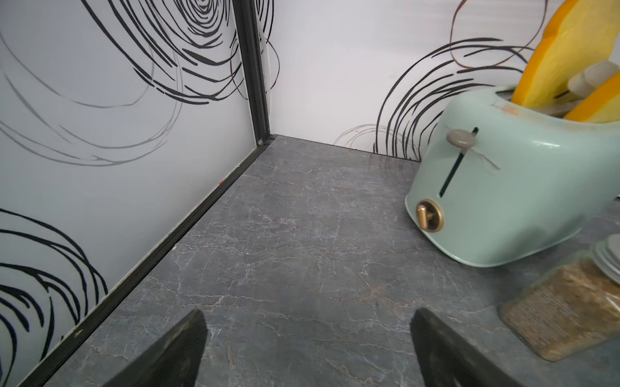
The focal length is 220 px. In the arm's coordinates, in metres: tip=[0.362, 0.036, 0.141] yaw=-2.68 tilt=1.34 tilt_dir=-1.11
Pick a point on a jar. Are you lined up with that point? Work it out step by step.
Jar: pixel (563, 315)
Going straight down, the gripper lands: below the image
Offset right in the image ≈ 0.209 m
Offset up in the image ≈ 0.034 m
Image right, in the arm's axes = (cos(yaw), sin(yaw)) = (cos(-2.68), sin(-2.68)) = (-0.895, -0.445)
Image up, in the arm's axes = (-sin(yaw), cos(yaw)) = (0.445, -0.895)
Move = offset right × image right + offset up × image up = 0.209 × (-0.895, -0.445) + 0.034 × (0.445, -0.895) = (-0.172, -0.123) m
Target = tip + move = (0.362, 0.036) + (-0.172, -0.123) = (0.190, -0.087) m
Distance to move = √((-0.172)² + (-0.123)²) = 0.211 m
Lined up (within 0.02 m)? 0.211 ≥ 0.02, so no
